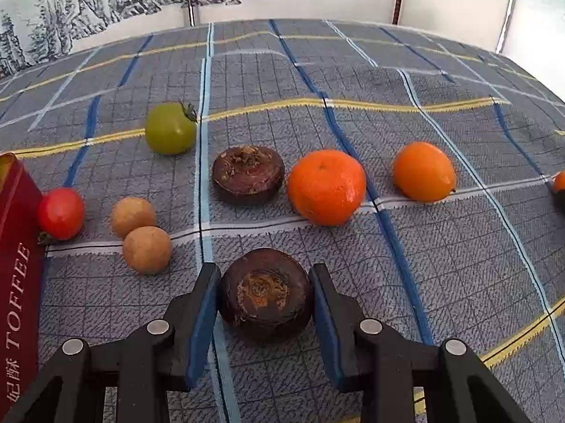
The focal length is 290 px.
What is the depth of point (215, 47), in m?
0.354
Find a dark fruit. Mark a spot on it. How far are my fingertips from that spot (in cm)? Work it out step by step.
Where the fingertips would meet: pixel (264, 273), depth ≈ 13.1 cm
Dark fruit: pixel (265, 288), depth ≈ 10.1 cm
Forward = object depth − fingertip depth = 10.1 − 13.1 = -3.0 cm
Right of the fingertips ≈ 0.0 cm
Down from the fingertips ≈ -0.2 cm
Distance = √(forward² + right² + down²) = √((-3.0)² + 0.0² + (-0.2)²) = 3.0 cm
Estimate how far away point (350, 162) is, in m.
0.147
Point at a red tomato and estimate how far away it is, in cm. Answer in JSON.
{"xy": [62, 207], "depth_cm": 13.7}
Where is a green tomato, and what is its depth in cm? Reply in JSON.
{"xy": [170, 123], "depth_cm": 17.8}
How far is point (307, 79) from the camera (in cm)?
27.8
